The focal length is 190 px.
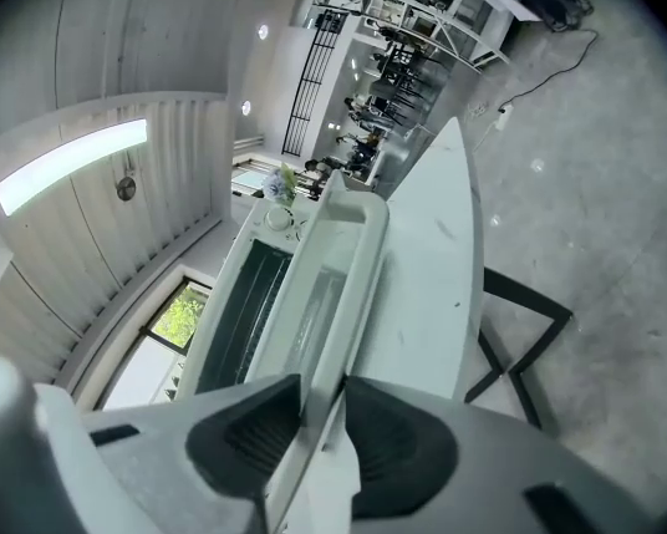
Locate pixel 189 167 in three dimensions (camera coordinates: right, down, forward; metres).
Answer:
(-1.912, -1.402, 2.042)

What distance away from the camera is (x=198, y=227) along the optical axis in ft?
8.71

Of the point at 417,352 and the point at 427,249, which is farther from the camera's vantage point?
the point at 427,249

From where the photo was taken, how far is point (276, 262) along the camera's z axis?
353mm

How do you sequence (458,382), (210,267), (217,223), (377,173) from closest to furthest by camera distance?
(458,382), (210,267), (217,223), (377,173)

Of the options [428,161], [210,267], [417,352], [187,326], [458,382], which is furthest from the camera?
[210,267]

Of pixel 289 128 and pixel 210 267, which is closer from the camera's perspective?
pixel 210 267

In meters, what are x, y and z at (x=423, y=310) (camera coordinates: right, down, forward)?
(0.099, 0.046, 0.193)

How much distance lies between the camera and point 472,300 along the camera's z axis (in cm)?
13.7

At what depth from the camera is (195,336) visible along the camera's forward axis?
248 millimetres

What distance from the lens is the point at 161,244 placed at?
2.04 meters

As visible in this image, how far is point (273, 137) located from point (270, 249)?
8005mm

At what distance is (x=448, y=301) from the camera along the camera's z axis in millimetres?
162

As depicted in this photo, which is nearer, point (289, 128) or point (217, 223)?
point (217, 223)

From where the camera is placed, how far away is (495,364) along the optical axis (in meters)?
0.60

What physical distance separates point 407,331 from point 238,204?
4.20 metres

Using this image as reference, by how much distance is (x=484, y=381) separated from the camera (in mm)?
608

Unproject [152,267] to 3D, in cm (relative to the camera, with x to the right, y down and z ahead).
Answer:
(-232.4, -6.0, 185.2)

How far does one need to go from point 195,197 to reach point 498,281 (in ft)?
11.25

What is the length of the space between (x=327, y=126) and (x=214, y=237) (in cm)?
553.3

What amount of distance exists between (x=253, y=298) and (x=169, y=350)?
2.31 m

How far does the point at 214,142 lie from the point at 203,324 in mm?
3037

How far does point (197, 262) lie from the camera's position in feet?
7.50
